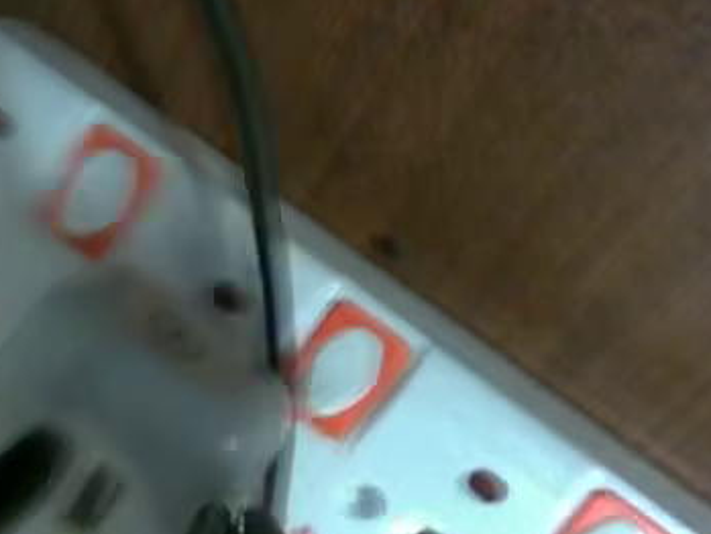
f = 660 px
For my depth test, please say which of the socket located at <471, 479> and the white plug block located at <123, 408> is the farther object. Answer: socket
Depth to the red switch located at <339, 369>, please. Measure in centimeters. Leave out the unit. Answer: 12.1
In this picture, how far from the camera is the spot at <355, 296> (centimeters)? Leave out the unit. Answer: 12.0
Along the viewing direction, how far away is the spot at <451, 298> (centimeters)? Leave out the unit. Answer: 13.9
what is distance of the spot at <538, 15> to the camera
Measure in centimeters. Leave out the unit. Answer: 12.3
How far back from the lens is the spot at <347, 406> (centimeters)? Leave out the unit. Answer: 12.1
